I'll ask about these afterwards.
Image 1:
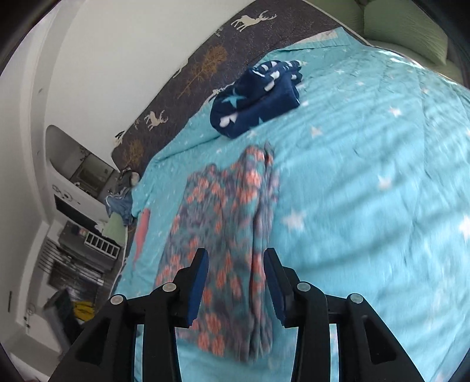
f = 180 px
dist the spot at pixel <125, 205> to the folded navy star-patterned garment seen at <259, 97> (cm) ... 134.6
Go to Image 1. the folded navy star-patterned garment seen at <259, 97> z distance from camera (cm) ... 31.3
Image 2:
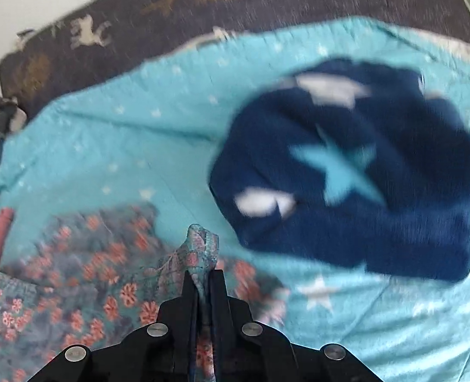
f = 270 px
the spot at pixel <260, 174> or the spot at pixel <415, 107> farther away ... spot at pixel <260, 174>
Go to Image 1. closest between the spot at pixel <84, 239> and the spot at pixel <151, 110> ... spot at pixel <151, 110>
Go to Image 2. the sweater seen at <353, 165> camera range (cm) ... 13.5
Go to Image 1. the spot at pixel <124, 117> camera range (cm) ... 124.6
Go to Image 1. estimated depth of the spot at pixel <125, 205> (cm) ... 126.3
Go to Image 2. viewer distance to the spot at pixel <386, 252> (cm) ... 15.6
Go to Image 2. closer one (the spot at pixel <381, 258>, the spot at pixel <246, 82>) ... spot at pixel <381, 258>
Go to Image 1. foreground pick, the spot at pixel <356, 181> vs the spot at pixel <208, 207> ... spot at pixel <356, 181>
